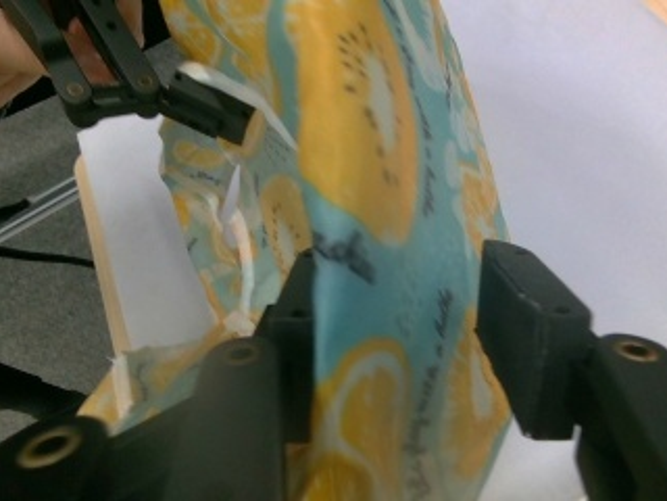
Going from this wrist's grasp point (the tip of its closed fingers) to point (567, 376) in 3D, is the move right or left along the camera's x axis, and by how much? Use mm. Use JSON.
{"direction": "right", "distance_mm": 20}

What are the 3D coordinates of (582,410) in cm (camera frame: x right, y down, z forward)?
(4.0, 2.6, 7.0)

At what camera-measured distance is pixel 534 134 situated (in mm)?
342

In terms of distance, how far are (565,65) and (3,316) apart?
1401 millimetres

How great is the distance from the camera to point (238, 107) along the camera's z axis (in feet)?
0.576

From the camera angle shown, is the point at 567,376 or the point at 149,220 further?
the point at 149,220

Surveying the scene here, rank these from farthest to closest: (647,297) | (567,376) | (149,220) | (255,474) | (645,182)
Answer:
(149,220), (645,182), (647,297), (567,376), (255,474)

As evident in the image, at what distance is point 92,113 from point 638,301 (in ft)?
1.038

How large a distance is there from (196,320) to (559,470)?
0.266 metres

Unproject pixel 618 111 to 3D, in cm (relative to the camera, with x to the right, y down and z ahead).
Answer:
(22.1, -10.8, 33.2)

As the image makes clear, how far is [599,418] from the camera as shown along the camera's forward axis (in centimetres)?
6.5

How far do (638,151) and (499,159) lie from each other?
10.1cm

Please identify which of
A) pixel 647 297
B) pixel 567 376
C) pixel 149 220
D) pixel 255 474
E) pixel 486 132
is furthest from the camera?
pixel 149 220

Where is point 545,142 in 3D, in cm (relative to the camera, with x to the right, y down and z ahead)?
(16.4, -8.3, 33.7)

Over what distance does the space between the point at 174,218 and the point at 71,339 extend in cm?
95.7

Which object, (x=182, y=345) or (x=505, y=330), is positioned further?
(x=182, y=345)

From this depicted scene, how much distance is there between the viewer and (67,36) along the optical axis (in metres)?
0.175

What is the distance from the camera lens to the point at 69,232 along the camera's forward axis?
128.7cm

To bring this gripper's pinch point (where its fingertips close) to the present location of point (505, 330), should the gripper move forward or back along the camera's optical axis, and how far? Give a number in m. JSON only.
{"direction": "back", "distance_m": 0.027}

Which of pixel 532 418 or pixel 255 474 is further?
pixel 532 418

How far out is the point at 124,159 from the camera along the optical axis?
423 mm

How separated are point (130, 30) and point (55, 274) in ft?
4.128

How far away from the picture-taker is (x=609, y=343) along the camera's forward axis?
0.068 meters

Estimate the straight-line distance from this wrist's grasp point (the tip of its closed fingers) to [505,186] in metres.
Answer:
0.253

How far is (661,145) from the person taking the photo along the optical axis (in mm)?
314

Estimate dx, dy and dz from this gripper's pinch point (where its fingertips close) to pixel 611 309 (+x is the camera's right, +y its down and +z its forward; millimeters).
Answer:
(164, 33, 170)

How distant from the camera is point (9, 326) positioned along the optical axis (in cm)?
122.2
